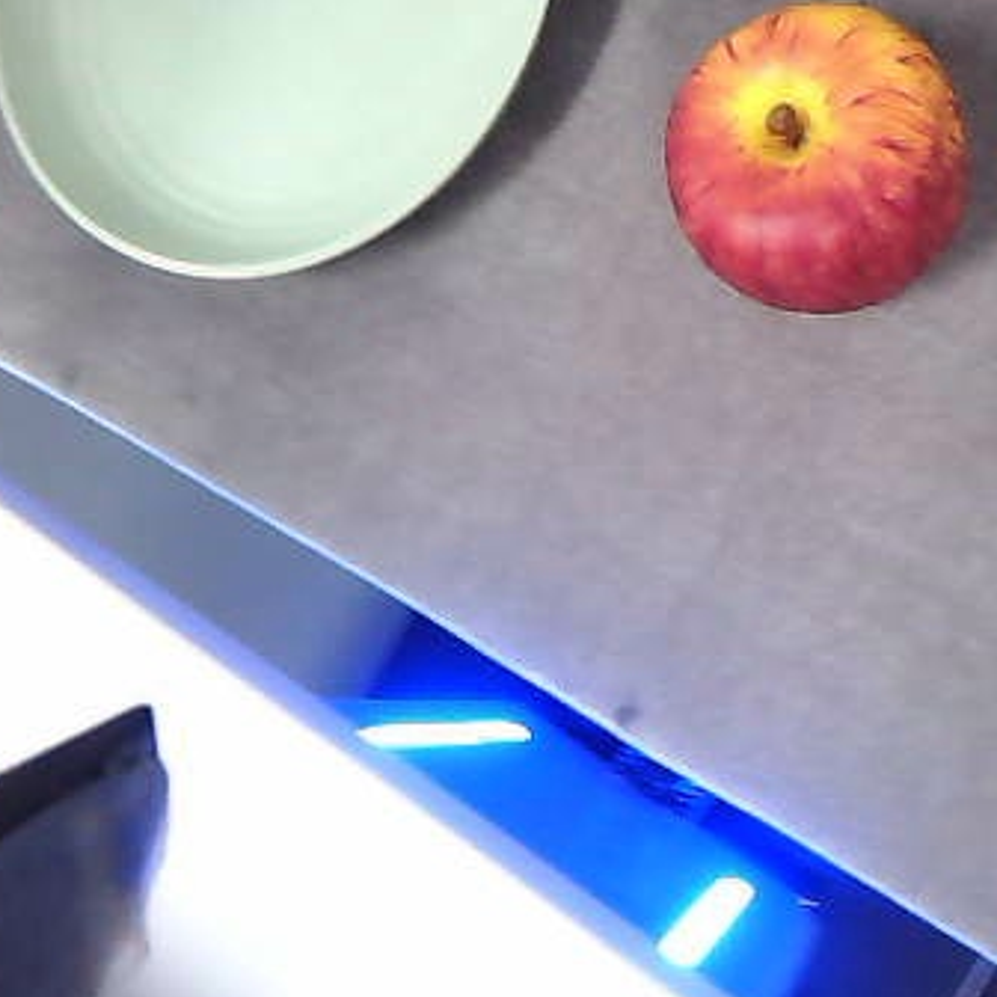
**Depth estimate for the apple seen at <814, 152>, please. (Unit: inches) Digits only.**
12.0

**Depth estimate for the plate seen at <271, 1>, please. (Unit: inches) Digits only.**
16.5

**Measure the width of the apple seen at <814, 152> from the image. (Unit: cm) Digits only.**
7.1

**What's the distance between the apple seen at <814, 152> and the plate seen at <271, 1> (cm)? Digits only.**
20.8

